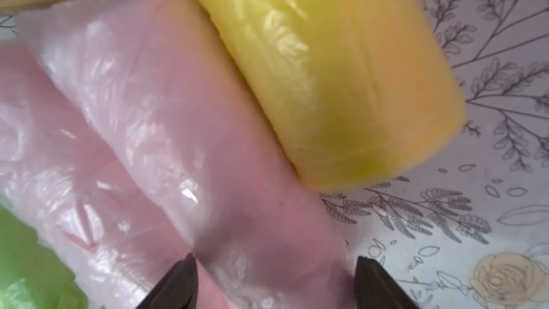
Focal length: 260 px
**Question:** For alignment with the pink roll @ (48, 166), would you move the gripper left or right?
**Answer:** Left.

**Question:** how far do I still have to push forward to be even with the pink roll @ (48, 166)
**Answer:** 18 millimetres.

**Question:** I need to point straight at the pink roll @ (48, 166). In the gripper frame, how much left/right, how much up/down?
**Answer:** Left: 86 millimetres, up: 33 millimetres.

